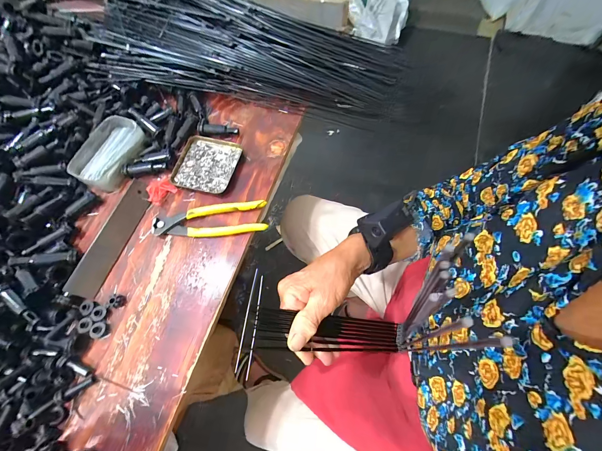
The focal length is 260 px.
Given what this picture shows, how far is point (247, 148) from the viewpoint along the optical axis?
1.415 feet

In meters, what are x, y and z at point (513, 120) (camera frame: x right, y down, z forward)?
(1.128, -0.557, 1.357)

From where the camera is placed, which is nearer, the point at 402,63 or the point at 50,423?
the point at 50,423

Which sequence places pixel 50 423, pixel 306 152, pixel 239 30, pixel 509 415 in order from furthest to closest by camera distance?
pixel 306 152 → pixel 239 30 → pixel 50 423 → pixel 509 415

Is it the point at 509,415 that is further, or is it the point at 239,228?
the point at 239,228

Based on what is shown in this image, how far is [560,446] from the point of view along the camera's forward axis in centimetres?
14.7

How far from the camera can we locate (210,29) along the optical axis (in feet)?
1.438

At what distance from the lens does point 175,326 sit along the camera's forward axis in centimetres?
33.7

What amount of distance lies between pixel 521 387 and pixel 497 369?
22mm

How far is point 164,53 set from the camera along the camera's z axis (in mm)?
442

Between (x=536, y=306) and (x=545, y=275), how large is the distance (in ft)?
0.093

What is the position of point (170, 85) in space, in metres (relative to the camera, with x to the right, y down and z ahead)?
(-0.233, -0.249, 0.456)

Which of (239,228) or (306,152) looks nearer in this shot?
(239,228)

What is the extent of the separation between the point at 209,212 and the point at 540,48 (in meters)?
1.632

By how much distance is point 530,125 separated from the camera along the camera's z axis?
1384mm

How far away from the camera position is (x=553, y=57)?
1160mm

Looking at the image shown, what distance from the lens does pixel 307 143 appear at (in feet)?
4.156

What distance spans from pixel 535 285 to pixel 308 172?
1251mm

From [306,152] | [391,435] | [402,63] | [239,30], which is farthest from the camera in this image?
[402,63]

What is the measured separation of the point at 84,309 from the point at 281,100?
17.14 inches

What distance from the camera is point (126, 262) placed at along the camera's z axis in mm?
370

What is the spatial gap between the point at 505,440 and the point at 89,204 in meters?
0.555

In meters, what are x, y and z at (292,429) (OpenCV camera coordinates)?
(-0.015, 0.373, 0.467)
